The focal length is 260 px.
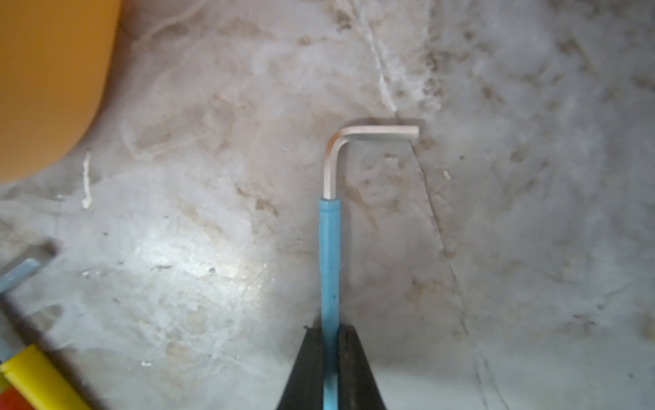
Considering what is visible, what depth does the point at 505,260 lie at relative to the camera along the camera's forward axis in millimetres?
90

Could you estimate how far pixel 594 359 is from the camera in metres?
0.098

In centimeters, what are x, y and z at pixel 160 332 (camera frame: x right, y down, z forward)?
(-6.3, 4.4, 10.0)

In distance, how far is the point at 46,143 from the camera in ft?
0.214

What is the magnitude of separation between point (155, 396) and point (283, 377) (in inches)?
2.05

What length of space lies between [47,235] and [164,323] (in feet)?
0.161

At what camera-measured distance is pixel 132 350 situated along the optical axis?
102mm

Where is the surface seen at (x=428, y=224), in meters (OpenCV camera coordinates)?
(0.034, 0.006, 0.087)

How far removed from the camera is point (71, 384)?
106 millimetres

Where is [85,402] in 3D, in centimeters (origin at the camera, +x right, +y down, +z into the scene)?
(-9.7, 7.4, 10.8)

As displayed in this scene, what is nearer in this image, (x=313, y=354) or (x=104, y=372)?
(x=313, y=354)

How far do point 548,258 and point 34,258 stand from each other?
6.90 inches

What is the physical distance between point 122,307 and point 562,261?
0.158 meters

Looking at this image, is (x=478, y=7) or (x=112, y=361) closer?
(x=478, y=7)

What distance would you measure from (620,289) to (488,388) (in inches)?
2.28

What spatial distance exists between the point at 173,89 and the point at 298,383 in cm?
8.7

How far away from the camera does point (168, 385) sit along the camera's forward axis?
0.105m

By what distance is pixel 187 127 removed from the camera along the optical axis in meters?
0.082

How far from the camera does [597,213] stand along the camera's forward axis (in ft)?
0.278

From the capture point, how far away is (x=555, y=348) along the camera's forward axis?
0.318 feet

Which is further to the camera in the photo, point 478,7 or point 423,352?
point 423,352
